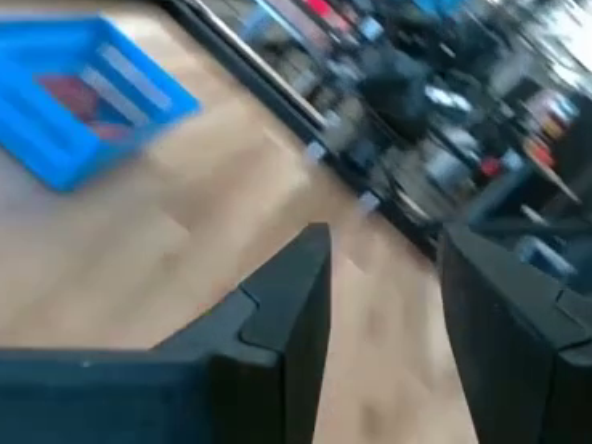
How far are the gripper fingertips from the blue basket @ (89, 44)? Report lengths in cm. 40.8
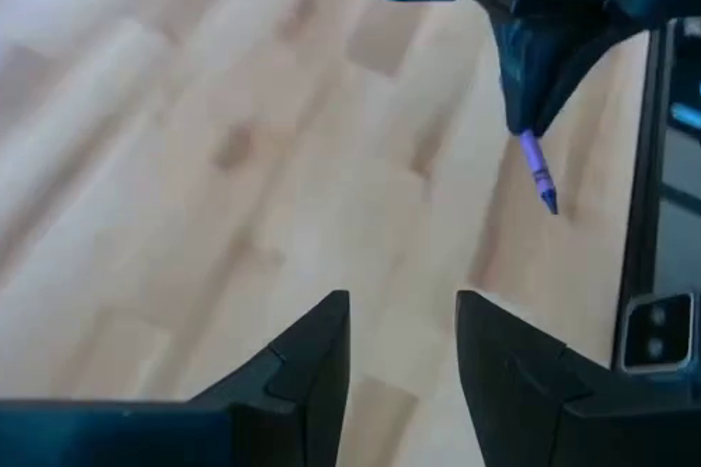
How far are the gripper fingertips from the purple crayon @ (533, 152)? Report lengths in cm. 16.6
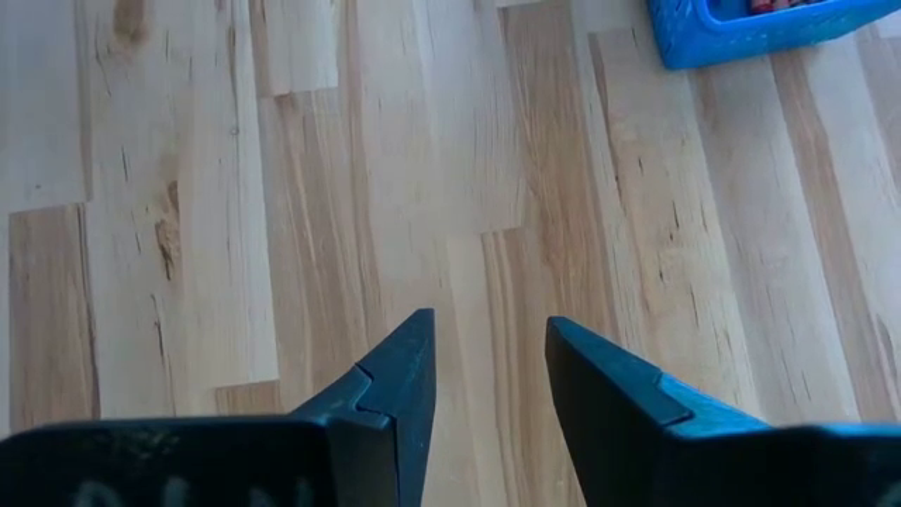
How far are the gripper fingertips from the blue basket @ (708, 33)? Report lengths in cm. 15.5
